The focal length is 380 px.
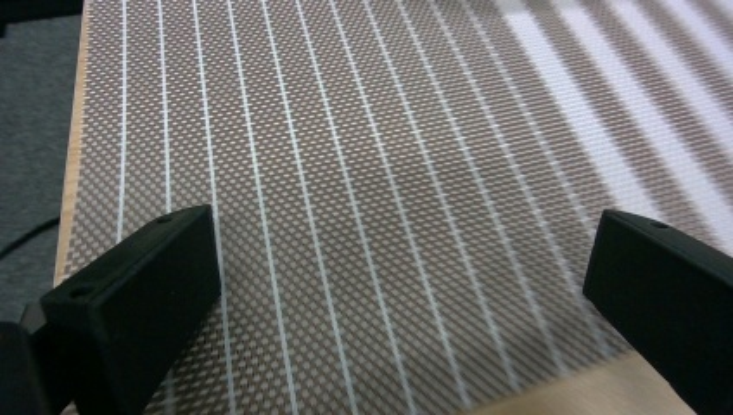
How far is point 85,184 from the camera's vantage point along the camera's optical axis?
0.110 m

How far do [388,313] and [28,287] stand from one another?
93.4 cm

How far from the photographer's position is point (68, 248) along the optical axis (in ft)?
0.334

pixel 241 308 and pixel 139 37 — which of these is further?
pixel 139 37

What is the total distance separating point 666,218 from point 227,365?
0.427 feet

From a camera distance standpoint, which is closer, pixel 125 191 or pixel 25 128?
pixel 125 191

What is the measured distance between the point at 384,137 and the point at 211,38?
0.075m

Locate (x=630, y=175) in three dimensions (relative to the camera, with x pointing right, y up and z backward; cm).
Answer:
(8.4, 1.0, -11.7)

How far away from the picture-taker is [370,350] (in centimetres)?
9.2

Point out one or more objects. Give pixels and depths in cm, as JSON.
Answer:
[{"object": "striped mat", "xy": [363, 173], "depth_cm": 11.3}]

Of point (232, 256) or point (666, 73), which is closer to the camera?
point (232, 256)

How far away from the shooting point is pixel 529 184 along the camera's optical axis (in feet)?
0.375

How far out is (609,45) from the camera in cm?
14.2

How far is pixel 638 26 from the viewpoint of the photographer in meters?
0.147

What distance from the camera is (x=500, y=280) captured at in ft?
0.331

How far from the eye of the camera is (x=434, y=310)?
97 millimetres

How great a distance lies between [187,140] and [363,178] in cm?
5.7

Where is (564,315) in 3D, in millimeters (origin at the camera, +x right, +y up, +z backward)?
(53, -29, -98)
